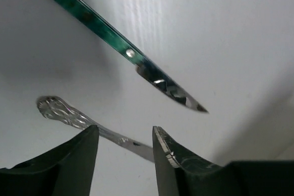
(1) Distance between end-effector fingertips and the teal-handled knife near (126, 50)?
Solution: That's about 7 cm.
